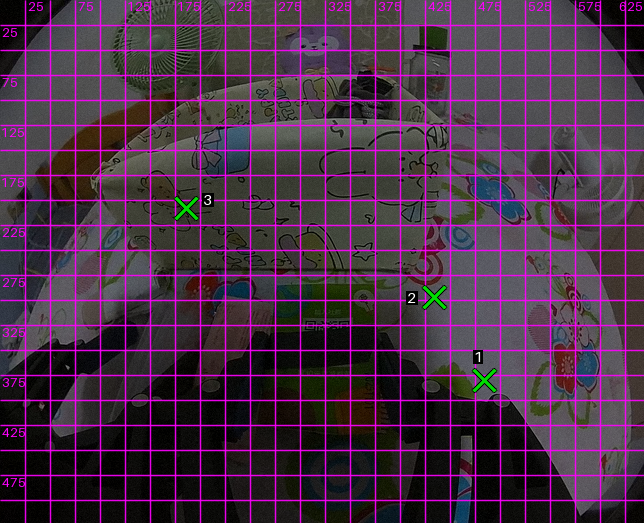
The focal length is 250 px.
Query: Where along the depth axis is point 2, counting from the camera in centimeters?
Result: 14.4 cm
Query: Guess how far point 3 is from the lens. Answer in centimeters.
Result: 11.2 cm
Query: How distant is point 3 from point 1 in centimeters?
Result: 18.8 cm
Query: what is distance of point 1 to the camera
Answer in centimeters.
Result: 10.9 cm
